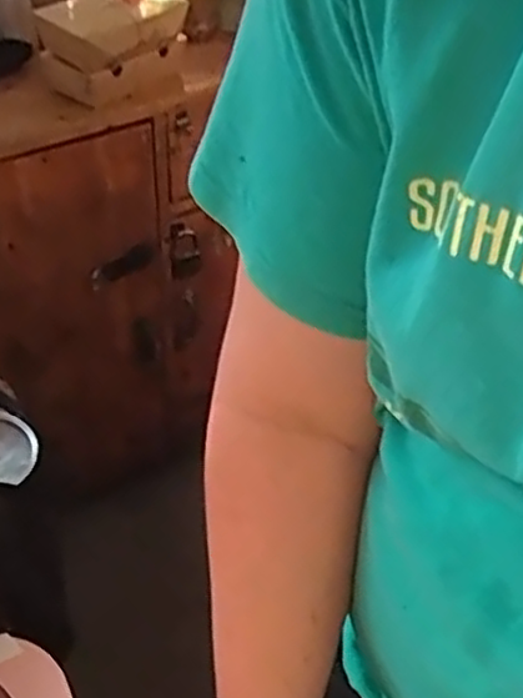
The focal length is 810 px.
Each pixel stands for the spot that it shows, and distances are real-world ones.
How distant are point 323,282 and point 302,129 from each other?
60 millimetres

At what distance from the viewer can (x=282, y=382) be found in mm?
405

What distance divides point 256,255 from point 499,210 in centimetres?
13.7

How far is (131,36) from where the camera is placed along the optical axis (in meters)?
1.12

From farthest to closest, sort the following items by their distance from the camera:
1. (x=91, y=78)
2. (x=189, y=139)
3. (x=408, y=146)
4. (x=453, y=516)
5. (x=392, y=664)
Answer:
(x=189, y=139) → (x=91, y=78) → (x=392, y=664) → (x=453, y=516) → (x=408, y=146)

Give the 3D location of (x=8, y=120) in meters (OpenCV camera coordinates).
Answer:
(-0.339, -0.300, 1.124)

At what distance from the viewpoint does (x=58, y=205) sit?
116.7 cm

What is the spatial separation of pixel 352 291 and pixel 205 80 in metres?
1.01

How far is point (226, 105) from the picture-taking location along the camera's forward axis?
1.169 feet

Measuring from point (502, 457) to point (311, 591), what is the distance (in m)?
0.19

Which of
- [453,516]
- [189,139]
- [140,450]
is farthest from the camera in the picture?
[140,450]

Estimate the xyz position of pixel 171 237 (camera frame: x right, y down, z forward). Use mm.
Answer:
(-144, -172, 1325)

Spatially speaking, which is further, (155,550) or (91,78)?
(155,550)

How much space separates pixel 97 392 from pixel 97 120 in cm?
49.2

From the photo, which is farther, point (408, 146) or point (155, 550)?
point (155, 550)

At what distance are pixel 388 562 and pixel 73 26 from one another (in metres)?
0.94

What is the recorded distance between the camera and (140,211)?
49.52 inches

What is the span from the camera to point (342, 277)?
1.098 ft

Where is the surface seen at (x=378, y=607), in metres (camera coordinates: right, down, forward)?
(0.058, 0.127, 0.391)

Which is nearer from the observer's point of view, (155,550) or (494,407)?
(494,407)

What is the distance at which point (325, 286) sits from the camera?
340 mm

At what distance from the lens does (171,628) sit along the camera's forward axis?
51.37 inches

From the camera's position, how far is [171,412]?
161.0 centimetres
